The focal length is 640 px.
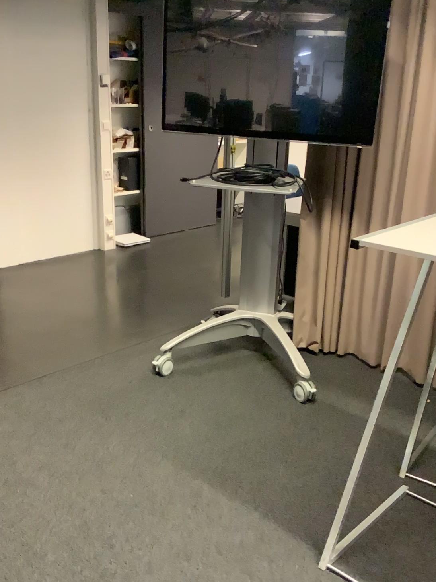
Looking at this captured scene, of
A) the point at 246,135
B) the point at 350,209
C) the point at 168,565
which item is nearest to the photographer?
the point at 168,565

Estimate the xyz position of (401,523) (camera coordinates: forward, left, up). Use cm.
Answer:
(228, -66, -83)

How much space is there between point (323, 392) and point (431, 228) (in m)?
1.61

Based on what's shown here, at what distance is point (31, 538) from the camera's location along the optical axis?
7.00ft

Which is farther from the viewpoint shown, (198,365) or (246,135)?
(198,365)

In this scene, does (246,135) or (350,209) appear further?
(350,209)

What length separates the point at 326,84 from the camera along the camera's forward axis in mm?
2998

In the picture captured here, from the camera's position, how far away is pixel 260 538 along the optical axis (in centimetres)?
218

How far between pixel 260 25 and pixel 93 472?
2160mm

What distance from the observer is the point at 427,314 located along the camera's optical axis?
2918 mm

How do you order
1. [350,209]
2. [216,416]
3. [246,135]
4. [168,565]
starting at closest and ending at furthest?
[168,565]
[216,416]
[246,135]
[350,209]

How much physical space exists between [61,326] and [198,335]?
3.24ft

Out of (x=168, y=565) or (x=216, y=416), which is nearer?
(x=168, y=565)

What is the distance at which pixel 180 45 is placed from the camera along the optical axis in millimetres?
3203

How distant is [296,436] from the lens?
284 centimetres

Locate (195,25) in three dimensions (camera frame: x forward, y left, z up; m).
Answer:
(3.14, 0.11, 1.30)

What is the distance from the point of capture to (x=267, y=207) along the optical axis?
134 inches

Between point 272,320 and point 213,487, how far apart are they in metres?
1.24

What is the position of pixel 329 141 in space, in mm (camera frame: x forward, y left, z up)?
(3055, -532, 712)

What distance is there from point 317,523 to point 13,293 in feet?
10.1

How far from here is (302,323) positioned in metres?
3.72

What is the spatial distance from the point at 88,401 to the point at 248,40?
6.24 feet

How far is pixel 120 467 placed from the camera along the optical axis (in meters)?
2.56
